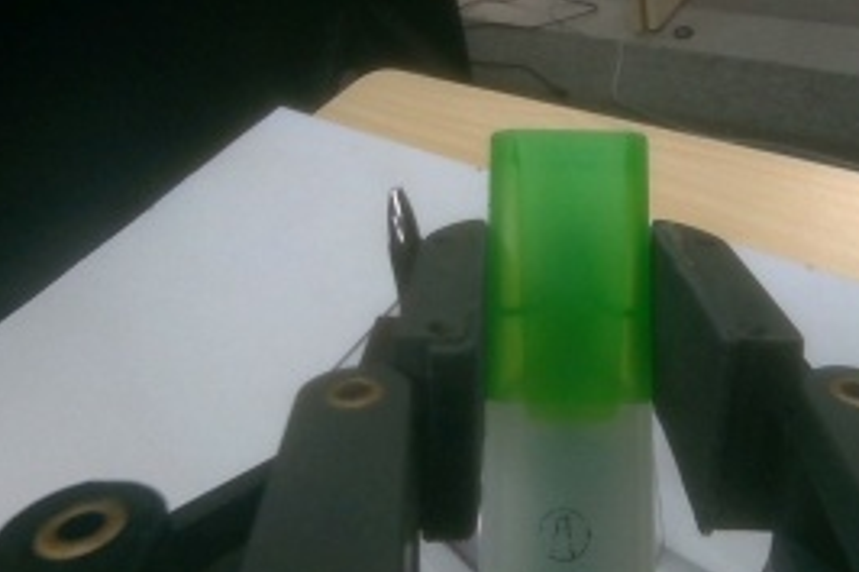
1. In this image, is the green cap narrower than 1.2 inches?
yes
2. Can u tell how long the green cap is
(in inches)
about 1.3 inches
3. Calculate the distance from the green cap seen at (x=569, y=176) to the green-capped highlighter seen at (x=566, y=541). (in inches)
about 1.7 inches
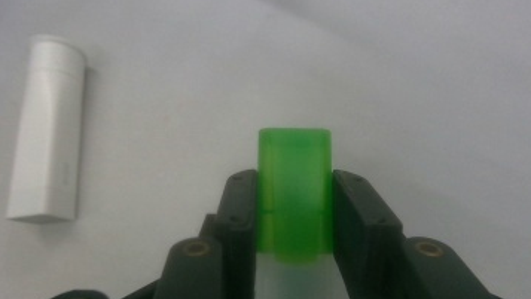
4. Calculate the distance from the green cap seen at (x=295, y=149) to the white cylindrical tube seen at (x=43, y=185). (in inches)
about 4.4 inches
